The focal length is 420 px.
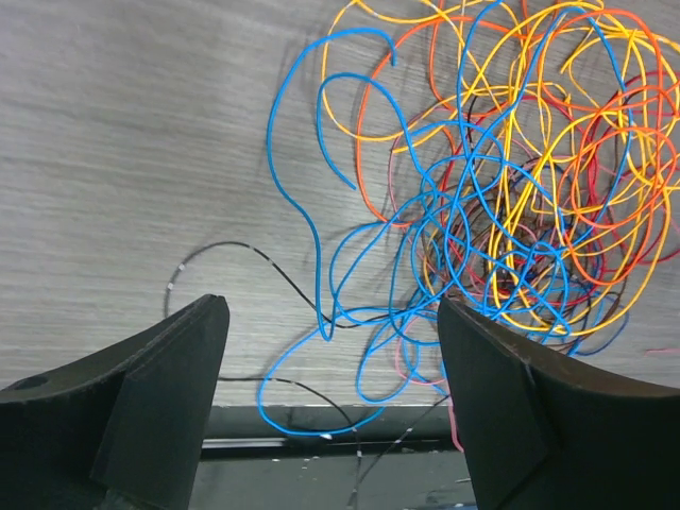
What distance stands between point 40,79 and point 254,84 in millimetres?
96

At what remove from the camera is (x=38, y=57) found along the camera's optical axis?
185mm

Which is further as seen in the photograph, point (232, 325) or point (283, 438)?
point (283, 438)

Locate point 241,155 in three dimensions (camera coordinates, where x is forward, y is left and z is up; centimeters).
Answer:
(22.3, 5.3, 5.4)

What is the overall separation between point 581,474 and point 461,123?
0.18 meters

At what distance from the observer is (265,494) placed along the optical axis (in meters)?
0.29

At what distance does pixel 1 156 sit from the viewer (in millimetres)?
192

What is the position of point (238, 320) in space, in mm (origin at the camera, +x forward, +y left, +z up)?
(250, 61, -38)

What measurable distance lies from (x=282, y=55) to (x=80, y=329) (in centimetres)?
18.2

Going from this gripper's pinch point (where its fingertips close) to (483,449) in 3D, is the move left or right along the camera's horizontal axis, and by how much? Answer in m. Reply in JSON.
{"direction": "right", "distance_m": 0.039}

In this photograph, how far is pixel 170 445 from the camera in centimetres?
9.7

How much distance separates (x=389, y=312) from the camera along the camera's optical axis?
10.55 inches

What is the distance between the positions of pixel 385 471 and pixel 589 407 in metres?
0.30

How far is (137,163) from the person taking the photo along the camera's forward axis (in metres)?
0.21

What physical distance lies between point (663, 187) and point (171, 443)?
317 mm

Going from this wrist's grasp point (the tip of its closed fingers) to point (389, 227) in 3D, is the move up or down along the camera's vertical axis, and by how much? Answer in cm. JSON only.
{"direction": "up", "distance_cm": 3.7}

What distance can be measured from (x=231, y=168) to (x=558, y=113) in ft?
0.70

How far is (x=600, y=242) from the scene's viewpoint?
30.8 cm

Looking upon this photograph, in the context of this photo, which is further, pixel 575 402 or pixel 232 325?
pixel 232 325

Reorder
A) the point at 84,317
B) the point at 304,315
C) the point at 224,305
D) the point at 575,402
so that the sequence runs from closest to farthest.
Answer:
the point at 575,402 < the point at 224,305 < the point at 84,317 < the point at 304,315

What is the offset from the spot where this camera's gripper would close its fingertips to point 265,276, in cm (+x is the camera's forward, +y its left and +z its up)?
(9.7, 4.2, 0.7)

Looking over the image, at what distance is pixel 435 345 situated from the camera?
0.982 feet

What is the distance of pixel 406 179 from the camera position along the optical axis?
0.26 metres

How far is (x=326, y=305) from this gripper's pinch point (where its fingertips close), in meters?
0.12

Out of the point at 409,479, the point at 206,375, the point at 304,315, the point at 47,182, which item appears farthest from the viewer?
the point at 409,479

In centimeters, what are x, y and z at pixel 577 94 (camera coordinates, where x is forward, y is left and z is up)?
(27.3, -15.6, 10.8)

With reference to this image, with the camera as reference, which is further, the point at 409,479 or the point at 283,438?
the point at 409,479
